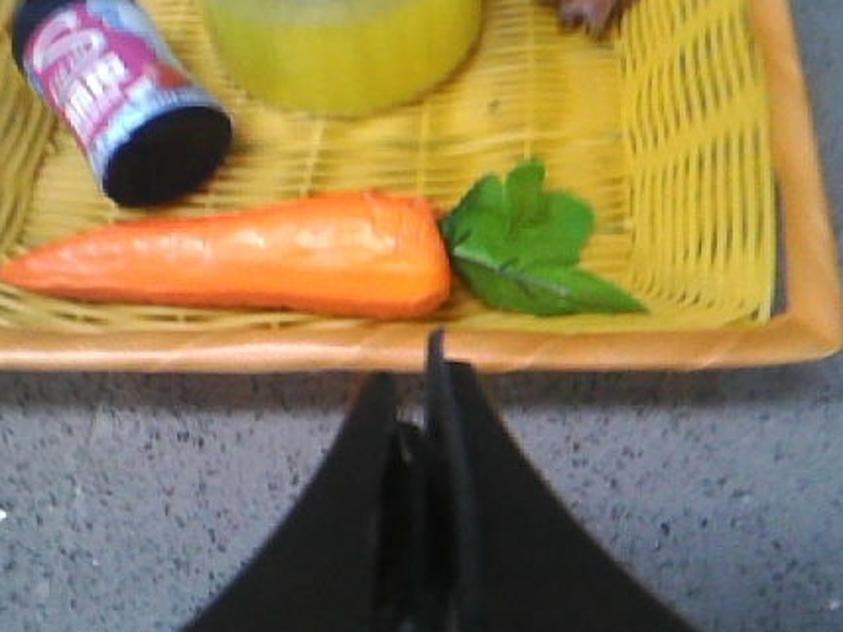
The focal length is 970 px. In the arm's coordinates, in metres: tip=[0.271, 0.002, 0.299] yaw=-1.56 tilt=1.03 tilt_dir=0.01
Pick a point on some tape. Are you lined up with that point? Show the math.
Tape: at (357, 48)
Going straight down, the gripper lands: below the image
Error right in the image ≈ -0.021 m
Error up in the image ≈ 0.193 m
Image right, in the arm's axes = (cos(yaw), sin(yaw)) = (cos(-1.56), sin(-1.56)) = (0.011, -1.000)
Image up, in the arm's axes = (-sin(yaw), cos(yaw)) = (1.000, 0.011)
Move = error right × image right + error up × image up = -0.021 × (0.011, -1.000) + 0.193 × (1.000, 0.011) = (0.193, 0.023) m
New position = tip + move = (0.271, 0.002) + (0.193, 0.023) = (0.464, 0.025) m
Length of the move = √(0.193² + 0.023²) = 0.194 m
Lined up (within 0.02 m)? 0.194 ≥ 0.02, so no
